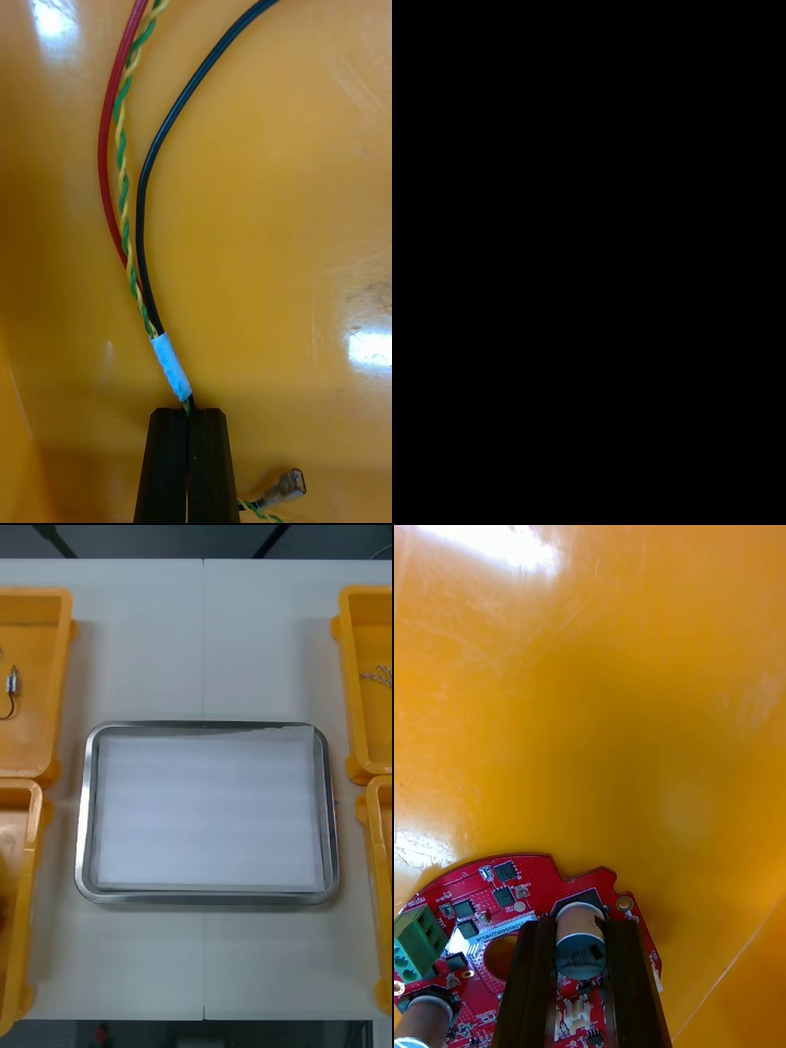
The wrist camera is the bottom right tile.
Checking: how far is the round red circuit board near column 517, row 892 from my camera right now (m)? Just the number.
0.102
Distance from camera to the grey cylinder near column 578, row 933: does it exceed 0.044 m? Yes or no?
yes
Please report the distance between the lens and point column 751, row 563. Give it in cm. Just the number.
7.8
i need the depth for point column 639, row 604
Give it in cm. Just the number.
7.9
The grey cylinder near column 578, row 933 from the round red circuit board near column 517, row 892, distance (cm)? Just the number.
2.4
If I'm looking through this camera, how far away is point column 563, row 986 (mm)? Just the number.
112
